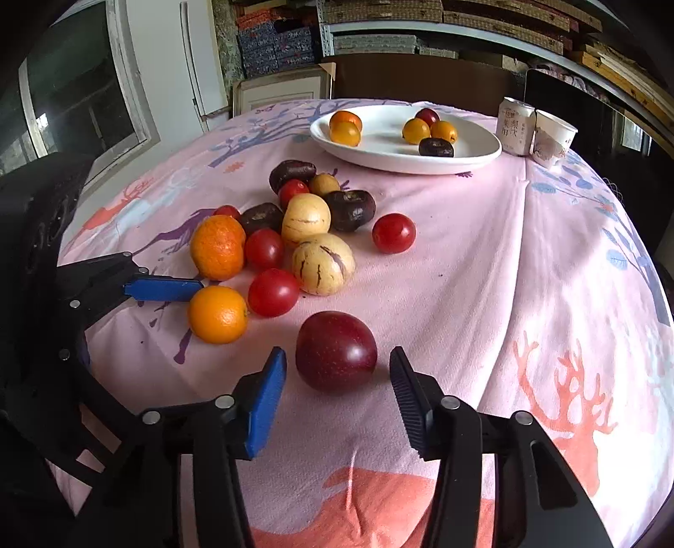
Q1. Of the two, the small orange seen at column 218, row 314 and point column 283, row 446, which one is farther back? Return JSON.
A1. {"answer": "small orange seen at column 218, row 314"}

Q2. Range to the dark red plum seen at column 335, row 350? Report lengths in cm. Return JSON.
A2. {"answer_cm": 10.6}

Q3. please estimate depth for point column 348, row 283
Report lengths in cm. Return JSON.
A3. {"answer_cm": 16.9}

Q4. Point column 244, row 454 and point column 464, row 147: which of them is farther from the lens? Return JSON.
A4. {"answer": "point column 464, row 147"}

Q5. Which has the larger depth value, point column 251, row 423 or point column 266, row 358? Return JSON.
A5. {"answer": "point column 266, row 358"}

